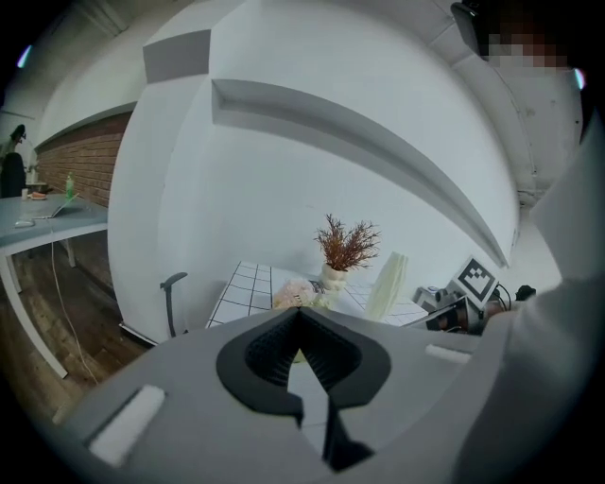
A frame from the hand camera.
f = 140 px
Would the spot at (242, 145) be more than 80 cm from the camera in this shot? Yes or no?
No.

Where along the depth axis is the spot at (180, 271), counting from the camera? No need to be exact.
Roughly 59 cm.

How far does the spot at (180, 271) sit from the spot at (242, 145)? No need to be exact.
Roughly 69 cm.

I'd like the distance from the camera to the spot at (251, 153). No need to be exact.
Roughly 58 cm.

distance from the spot at (319, 132) to the spot at (358, 137)? No need to be exact.
Roughly 21 cm.

